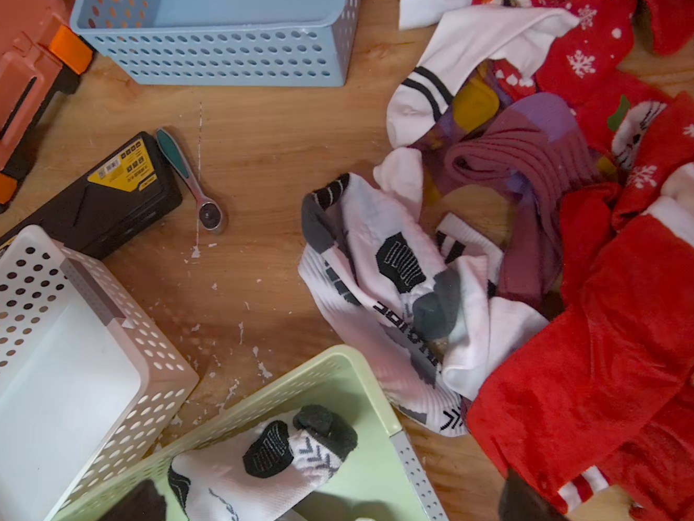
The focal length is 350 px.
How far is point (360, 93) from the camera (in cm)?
36.6
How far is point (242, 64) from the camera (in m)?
0.36
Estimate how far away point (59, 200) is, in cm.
41.4
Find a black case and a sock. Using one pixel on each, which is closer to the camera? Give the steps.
Black case: at (94, 217), depth ≈ 39.5 cm
Sock: at (236, 483), depth ≈ 25.4 cm
Comparison: 25.4 < 39.5
Answer: sock
